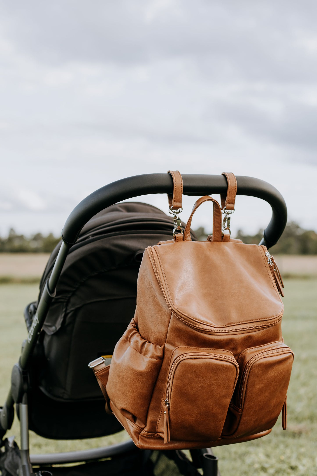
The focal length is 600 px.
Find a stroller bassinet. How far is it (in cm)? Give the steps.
Position in the image: (89, 318)
Endpoints: (49, 436), (127, 204)
Size in pixels = √((127 - 49)² + (436 - 204)²) = 245 px
Physical size ≈ 56.3 cm
Depth = focal length · physical size / size in pixels = 600 · 56.3 / 245 = 137.9 cm
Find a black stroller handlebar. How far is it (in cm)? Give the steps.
Position in the image: (166, 187)
Endpoints: (73, 210), (280, 196)
Size in pixels = √((280 - 73)² + (210 - 196)²) = 207 px
Physical size ≈ 37.1 cm
Depth = focal length · physical size / size in pixels = 600 · 37.1 / 207 = 107.5 cm
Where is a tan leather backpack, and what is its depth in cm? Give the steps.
Position in the image: (200, 340)
Endpoints: (183, 447), (229, 174)
Size in pixels = √((229 - 183)² + (447 - 174)²) = 277 px
Physical size ≈ 47.5 cm
Depth = focal length · physical size / size in pixels = 600 · 47.5 / 277 = 102.9 cm
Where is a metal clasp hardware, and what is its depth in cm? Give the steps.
Position in the image: (176, 220)
Endpoints: (174, 237), (175, 210)
Size in pixels = √((175 - 174)² + (237 - 210)²) = 27 px
Physical size ≈ 5.0 cm
Depth = focal length · physical size / size in pixels = 600 · 5.0 / 27 = 111.1 cm
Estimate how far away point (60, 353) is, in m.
1.381
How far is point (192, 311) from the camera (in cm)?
98.6
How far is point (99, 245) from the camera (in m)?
1.273
